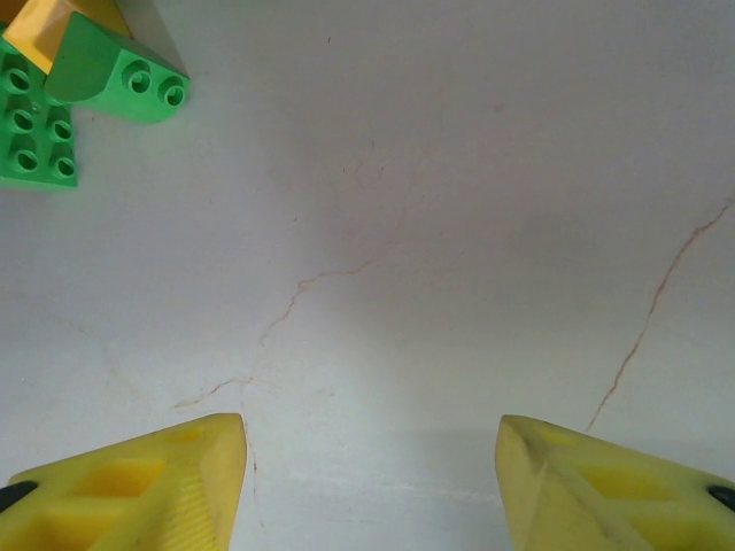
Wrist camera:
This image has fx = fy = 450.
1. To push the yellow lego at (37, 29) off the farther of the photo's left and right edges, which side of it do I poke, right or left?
left
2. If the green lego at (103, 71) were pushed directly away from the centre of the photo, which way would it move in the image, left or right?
left
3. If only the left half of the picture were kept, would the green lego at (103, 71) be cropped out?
no
